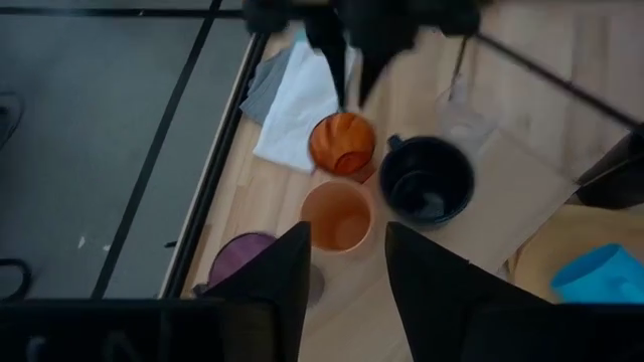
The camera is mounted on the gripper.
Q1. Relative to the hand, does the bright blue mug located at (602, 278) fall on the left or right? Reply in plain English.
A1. Right, that's it.

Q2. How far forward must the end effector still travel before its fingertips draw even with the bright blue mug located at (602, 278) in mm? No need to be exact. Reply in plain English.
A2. Approximately 180 mm.

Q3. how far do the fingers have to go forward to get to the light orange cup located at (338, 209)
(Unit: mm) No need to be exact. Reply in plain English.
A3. Roughly 255 mm ahead of the tips.

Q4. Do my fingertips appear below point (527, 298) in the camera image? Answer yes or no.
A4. No.

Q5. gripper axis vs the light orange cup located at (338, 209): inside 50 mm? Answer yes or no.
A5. no

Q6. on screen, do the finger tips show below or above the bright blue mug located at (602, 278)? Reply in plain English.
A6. In the image, the finger tips are above the bright blue mug located at (602, 278).

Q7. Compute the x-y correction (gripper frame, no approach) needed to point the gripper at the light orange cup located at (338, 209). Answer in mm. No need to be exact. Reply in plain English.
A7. Go 6 mm right and 105 mm down.

